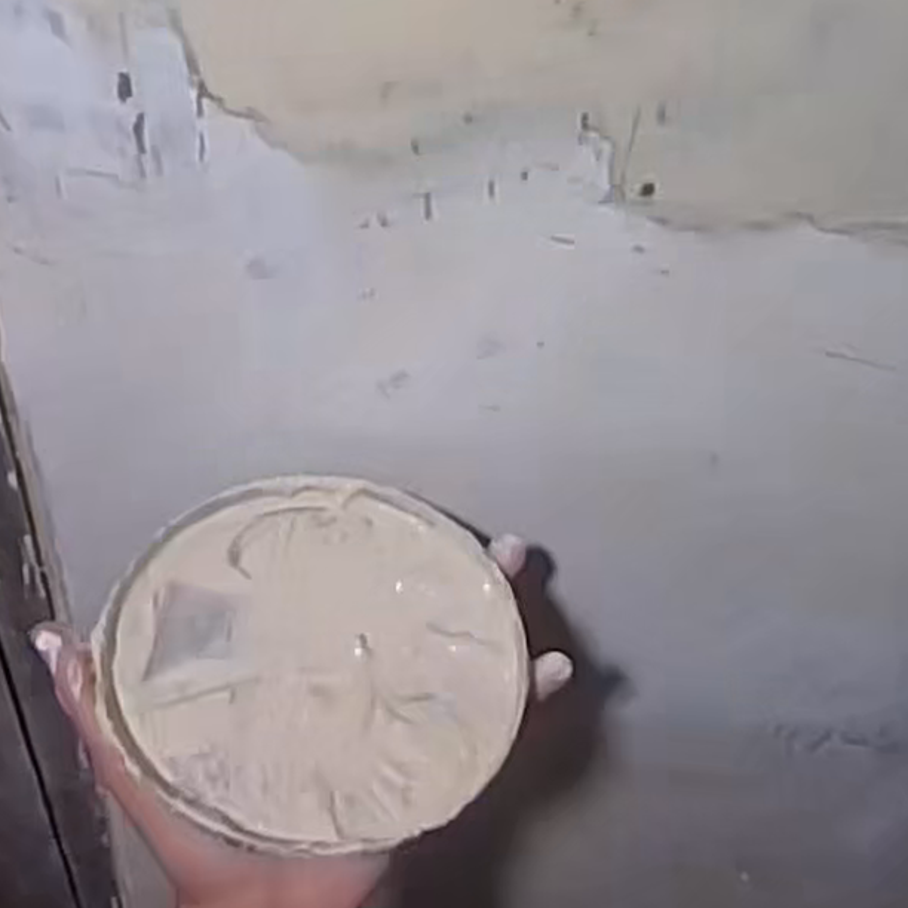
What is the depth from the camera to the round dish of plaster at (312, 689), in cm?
41.4
